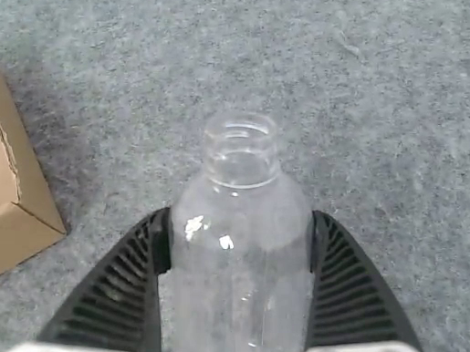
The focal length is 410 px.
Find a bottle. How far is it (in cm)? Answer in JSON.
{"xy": [228, 315], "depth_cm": 13.6}
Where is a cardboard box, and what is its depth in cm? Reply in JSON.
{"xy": [7, 217], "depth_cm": 20.9}
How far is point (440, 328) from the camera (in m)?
0.212
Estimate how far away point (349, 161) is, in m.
0.262
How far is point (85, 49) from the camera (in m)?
0.330
